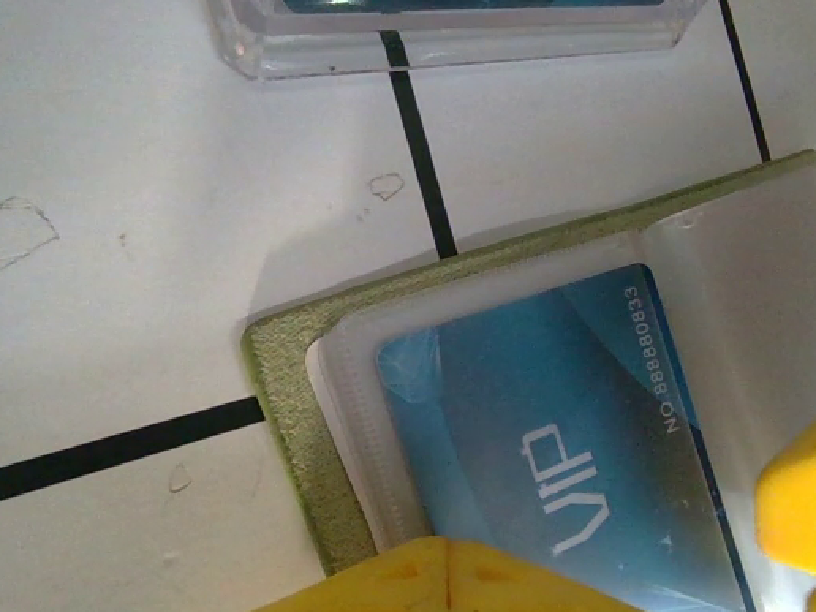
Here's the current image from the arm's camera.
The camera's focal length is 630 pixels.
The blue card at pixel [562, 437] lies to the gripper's right.
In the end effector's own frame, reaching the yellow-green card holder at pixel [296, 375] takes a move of 2 cm left, 3 cm up and 1 cm forward.
